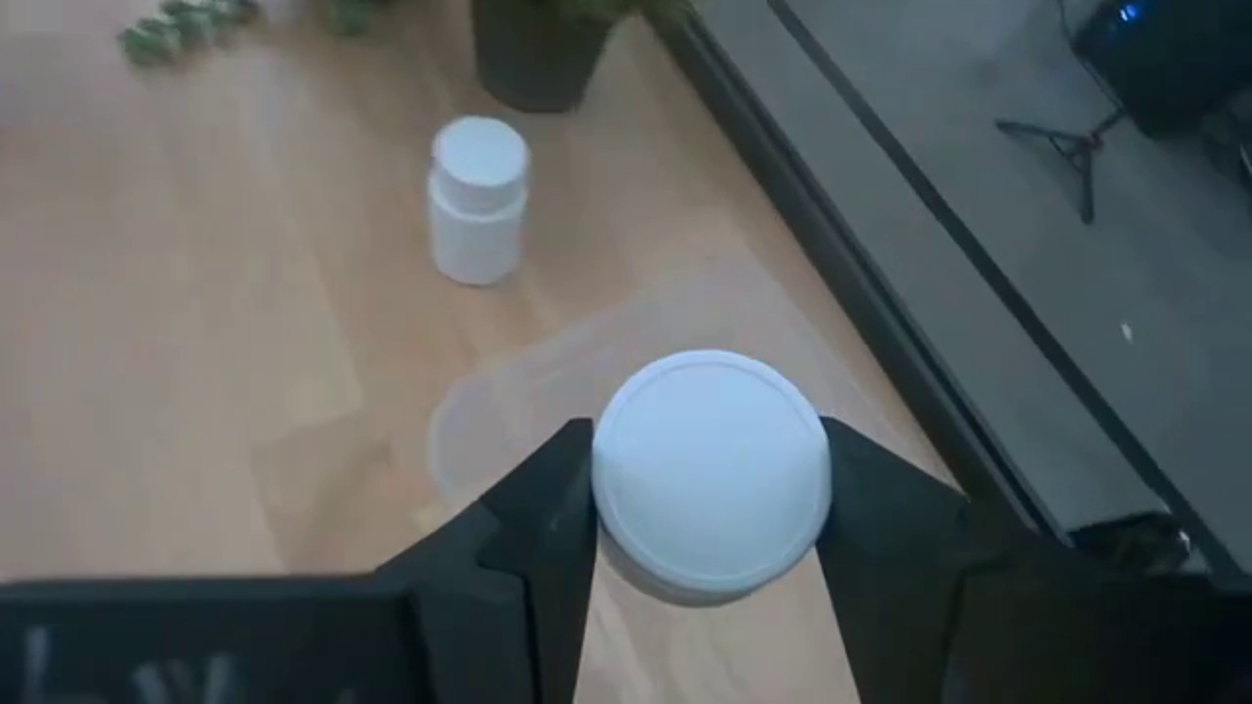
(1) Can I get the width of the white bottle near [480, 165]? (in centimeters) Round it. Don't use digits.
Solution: Four centimetres.
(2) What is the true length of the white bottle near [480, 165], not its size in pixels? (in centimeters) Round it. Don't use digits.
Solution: Seven centimetres.
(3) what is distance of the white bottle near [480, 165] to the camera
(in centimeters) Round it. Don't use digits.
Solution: Twenty-five centimetres.
